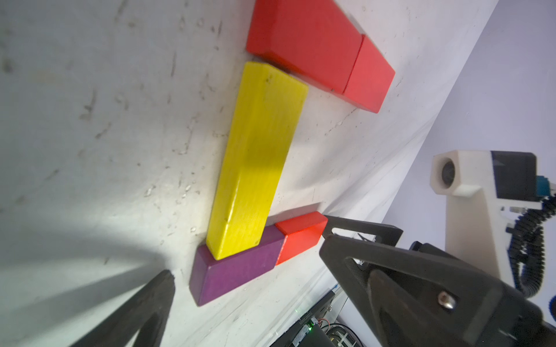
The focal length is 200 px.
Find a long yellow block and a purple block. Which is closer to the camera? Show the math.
Long yellow block: at (273, 94), depth ≈ 8.0 cm
Purple block: at (217, 276), depth ≈ 10.7 cm
Depths: 8.0 < 10.7
Closer to the camera: long yellow block
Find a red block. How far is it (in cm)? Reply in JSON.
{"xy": [302, 229], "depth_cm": 15.3}
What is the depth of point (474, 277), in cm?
10.5
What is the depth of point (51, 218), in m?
0.060
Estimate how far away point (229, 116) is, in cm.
8.6
